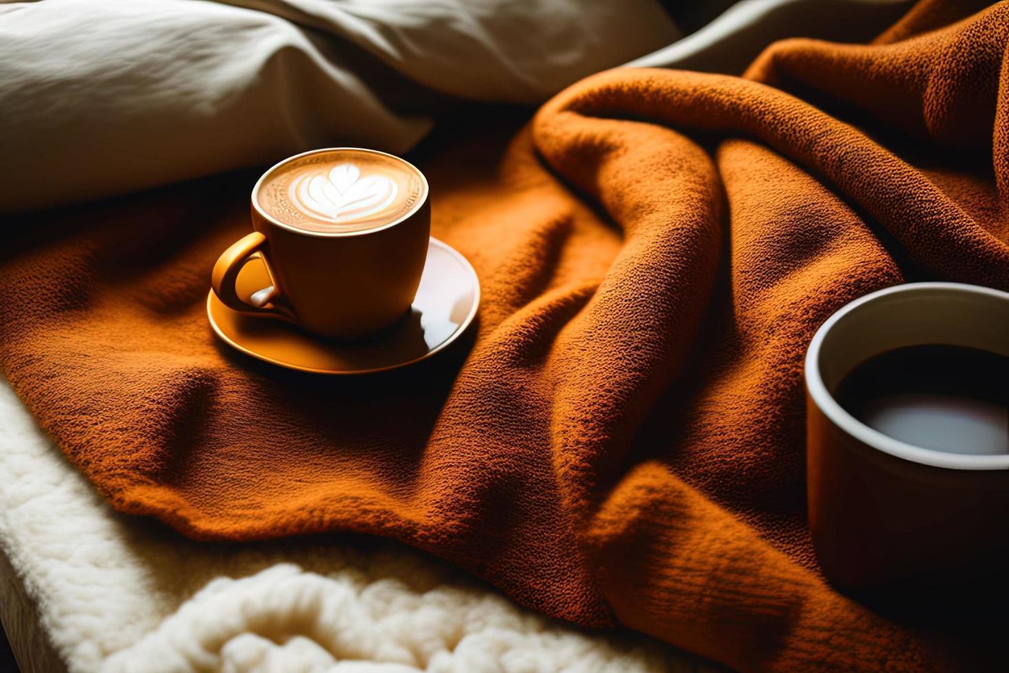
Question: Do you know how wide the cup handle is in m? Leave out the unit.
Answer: 0.029

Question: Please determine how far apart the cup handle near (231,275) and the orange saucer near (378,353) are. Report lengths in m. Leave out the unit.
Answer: 0.082

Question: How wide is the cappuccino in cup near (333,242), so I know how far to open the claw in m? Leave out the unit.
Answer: 0.097

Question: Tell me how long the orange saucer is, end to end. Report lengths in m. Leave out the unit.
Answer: 0.132

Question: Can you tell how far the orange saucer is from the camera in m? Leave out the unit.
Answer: 0.629

